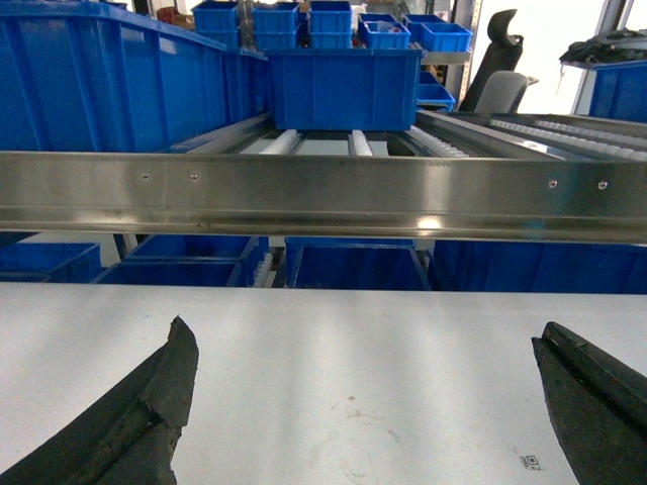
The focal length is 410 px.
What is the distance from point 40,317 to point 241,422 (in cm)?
31.6

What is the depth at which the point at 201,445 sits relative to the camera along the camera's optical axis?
13.83 inches

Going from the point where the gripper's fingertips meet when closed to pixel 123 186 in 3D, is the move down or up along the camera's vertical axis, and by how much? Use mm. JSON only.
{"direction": "up", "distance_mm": 100}

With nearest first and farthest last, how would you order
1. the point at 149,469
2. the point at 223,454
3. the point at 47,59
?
the point at 149,469
the point at 223,454
the point at 47,59

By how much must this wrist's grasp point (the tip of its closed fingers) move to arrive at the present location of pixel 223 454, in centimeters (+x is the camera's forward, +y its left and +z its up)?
(24.4, 10.0, -14.8)

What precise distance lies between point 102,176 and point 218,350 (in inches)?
9.48

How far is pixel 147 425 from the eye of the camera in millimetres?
75

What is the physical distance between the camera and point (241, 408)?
384 millimetres

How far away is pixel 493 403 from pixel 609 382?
354mm

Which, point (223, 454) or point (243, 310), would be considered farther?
point (243, 310)

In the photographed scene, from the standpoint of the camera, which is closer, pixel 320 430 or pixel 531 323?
pixel 320 430

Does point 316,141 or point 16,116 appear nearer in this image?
point 16,116

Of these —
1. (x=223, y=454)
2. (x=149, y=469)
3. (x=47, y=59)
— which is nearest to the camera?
(x=149, y=469)

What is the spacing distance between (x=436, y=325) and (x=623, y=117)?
3.206 feet

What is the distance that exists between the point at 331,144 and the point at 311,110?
86 millimetres

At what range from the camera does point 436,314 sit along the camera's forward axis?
511mm

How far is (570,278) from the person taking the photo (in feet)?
2.735

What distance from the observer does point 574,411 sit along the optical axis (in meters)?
0.088

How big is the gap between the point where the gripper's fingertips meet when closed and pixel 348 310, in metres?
0.421

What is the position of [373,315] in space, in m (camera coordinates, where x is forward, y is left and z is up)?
(0.510, -0.051, -0.079)

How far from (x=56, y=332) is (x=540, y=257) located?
2.678ft

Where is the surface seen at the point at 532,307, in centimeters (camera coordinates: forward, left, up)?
(52.7, -25.8, -7.1)

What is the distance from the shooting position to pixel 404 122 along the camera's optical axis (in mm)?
916

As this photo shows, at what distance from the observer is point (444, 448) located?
35.2 centimetres

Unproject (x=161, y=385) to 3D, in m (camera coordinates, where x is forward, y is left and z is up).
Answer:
(0.079, 0.033, -0.026)

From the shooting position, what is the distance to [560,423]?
91mm

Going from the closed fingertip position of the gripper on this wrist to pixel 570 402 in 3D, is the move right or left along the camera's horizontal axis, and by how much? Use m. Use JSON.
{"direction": "right", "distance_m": 0.043}
